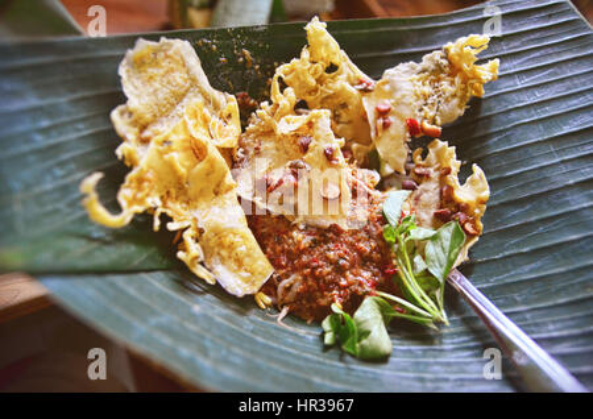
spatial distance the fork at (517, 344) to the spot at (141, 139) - 25.6 centimeters.
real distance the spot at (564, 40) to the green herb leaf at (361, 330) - 28.4 centimeters.
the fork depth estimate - 30.8 centimeters.
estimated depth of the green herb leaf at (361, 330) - 30.5 centimeters.
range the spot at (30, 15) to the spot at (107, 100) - 5.9 centimeters.
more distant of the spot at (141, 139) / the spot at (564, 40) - The spot at (564, 40).
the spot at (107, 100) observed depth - 30.9 centimeters.
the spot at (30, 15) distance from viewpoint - 27.2 centimeters.
